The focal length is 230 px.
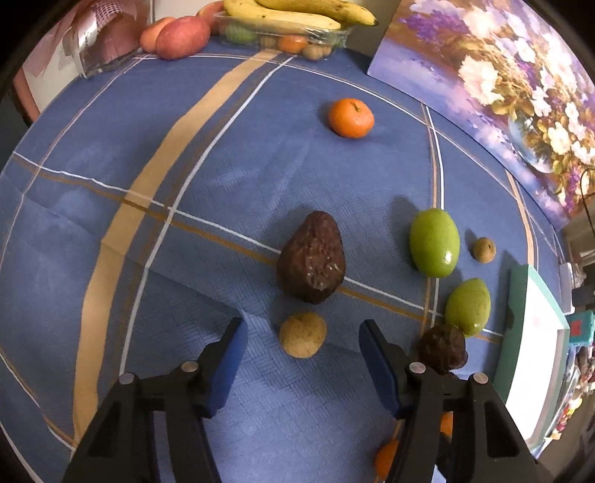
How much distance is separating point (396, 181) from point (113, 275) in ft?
0.74

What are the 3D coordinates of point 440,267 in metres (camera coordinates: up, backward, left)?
(-0.004, -0.135, -0.096)

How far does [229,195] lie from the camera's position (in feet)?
0.46

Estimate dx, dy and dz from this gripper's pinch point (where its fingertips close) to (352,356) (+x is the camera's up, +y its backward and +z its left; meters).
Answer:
(-0.025, 0.000, -0.032)

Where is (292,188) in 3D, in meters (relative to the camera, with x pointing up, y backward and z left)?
(0.050, -0.152, 0.005)

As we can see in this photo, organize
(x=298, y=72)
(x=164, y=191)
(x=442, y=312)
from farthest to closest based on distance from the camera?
1. (x=298, y=72)
2. (x=442, y=312)
3. (x=164, y=191)

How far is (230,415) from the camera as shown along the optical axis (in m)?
0.11

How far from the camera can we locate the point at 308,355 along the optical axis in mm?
113

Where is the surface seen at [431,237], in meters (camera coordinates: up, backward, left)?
(0.016, -0.134, -0.087)

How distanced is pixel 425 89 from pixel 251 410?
405 millimetres

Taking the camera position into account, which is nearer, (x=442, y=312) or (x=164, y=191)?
(x=164, y=191)

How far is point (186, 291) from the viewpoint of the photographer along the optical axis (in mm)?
121

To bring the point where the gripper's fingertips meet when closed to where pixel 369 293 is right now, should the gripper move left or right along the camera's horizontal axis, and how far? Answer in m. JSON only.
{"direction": "right", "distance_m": 0.045}

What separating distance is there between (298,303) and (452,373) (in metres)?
0.13

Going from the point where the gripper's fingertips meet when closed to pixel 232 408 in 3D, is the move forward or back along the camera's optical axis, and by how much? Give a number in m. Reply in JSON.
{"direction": "back", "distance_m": 0.022}

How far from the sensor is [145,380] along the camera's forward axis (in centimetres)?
6.0

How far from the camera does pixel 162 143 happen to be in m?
0.14

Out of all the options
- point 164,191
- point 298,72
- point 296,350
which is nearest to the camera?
point 296,350

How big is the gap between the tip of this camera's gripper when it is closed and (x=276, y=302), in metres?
0.02

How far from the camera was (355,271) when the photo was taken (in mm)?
145

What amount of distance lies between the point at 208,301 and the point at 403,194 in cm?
16.8

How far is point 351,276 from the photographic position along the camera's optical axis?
0.14 m

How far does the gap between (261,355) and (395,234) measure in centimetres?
12.5

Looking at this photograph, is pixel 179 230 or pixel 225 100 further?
pixel 225 100

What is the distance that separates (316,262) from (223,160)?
103 millimetres

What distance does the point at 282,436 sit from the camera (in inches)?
4.29

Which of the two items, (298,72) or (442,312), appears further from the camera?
(298,72)
